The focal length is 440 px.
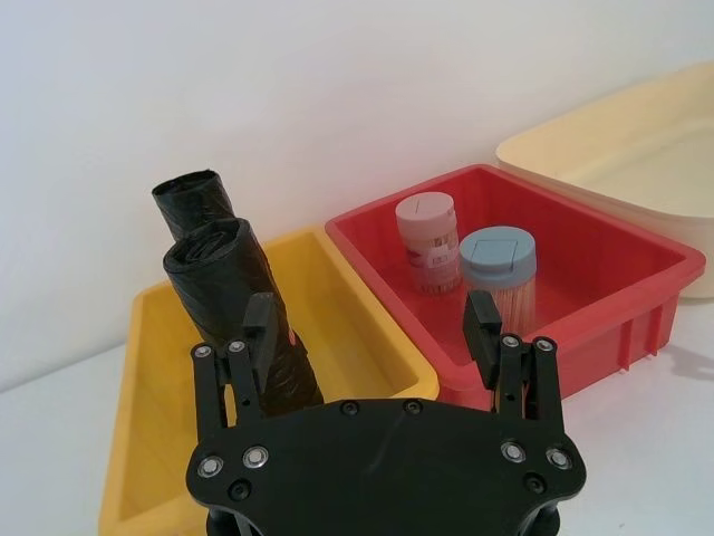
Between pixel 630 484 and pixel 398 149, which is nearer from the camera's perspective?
pixel 630 484

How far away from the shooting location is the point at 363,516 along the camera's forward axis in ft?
0.298

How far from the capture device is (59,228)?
36.6cm

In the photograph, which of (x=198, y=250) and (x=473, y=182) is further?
(x=473, y=182)

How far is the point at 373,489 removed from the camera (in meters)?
0.096

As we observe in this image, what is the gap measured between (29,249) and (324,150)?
272mm

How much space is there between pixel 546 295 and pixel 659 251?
0.099 m

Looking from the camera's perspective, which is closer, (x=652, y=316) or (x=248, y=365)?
(x=248, y=365)

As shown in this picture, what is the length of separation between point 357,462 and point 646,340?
27.1cm

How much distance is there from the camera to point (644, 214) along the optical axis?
30.9cm

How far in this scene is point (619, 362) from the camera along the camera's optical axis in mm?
295

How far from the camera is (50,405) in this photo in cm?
38.6

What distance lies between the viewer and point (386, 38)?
0.414 metres

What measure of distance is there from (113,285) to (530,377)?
1.260ft

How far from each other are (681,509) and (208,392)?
0.249m

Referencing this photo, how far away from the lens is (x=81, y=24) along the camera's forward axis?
0.323 meters

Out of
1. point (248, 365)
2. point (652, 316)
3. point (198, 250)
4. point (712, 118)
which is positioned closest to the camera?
point (248, 365)

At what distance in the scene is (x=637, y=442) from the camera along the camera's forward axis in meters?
0.261

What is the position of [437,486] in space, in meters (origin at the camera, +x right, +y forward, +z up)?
(0.018, 0.096, -0.048)

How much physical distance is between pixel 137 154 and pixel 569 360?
365 millimetres

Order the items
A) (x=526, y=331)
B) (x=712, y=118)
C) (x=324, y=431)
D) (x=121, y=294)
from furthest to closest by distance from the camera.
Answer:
(x=712, y=118) → (x=121, y=294) → (x=526, y=331) → (x=324, y=431)

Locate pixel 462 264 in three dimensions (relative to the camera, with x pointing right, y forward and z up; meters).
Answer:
(0.074, 0.304, 0.004)

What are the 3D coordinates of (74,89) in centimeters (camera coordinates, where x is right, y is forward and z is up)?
(-21.8, 33.6, 13.9)
